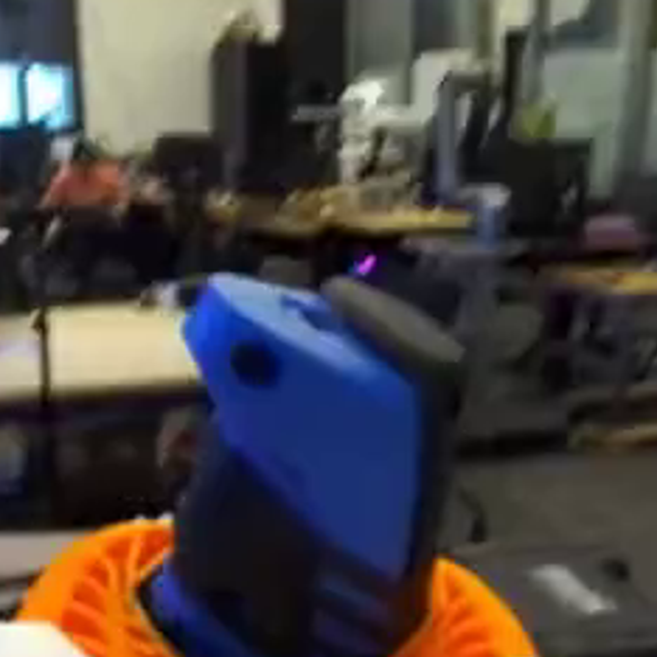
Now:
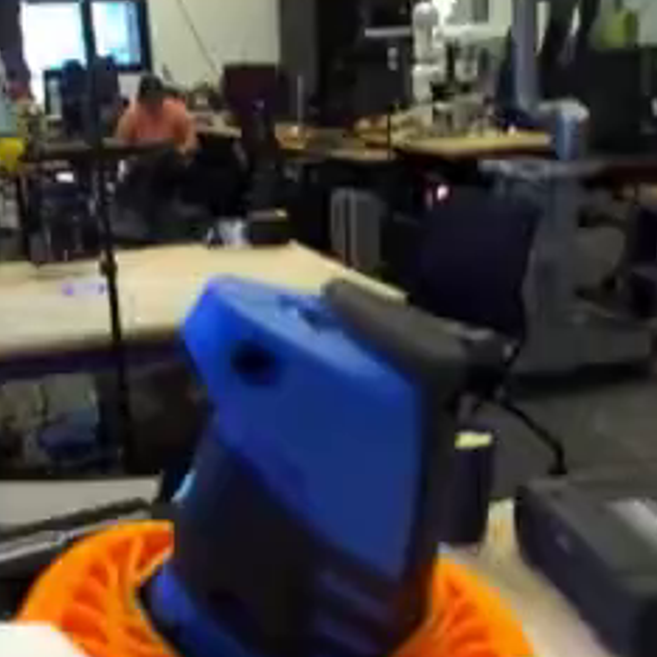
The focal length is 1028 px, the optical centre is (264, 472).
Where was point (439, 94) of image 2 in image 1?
[365, 173]
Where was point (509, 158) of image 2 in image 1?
[433, 236]
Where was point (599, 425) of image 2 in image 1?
[517, 493]
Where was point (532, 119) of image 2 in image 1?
[454, 201]
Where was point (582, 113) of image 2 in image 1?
[503, 198]
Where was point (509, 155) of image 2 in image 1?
[433, 234]
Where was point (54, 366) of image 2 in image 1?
out of view
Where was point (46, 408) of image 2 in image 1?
out of view
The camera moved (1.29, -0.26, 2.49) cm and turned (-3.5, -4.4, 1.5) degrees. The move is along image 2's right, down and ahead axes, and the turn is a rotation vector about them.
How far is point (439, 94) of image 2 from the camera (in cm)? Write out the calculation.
In image 1: (365, 173)
Lens distortion: small
Corrected for the turn = (365, 173) rotated by (3.5, 4.4, -1.5) degrees = (439, 96)
Disparity in y = 96 − 94 = 2 px, too small to triangulate
Depth ≈ 474.0 cm
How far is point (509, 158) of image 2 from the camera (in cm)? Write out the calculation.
In image 1: (433, 236)
Lens distortion: small
Corrected for the turn = (433, 236) rotated by (3.5, 4.4, -1.5) degrees = (511, 159)
Disparity in x = 511 − 509 = 2 px, too small to triangulate
Depth ≈ 401.7 cm
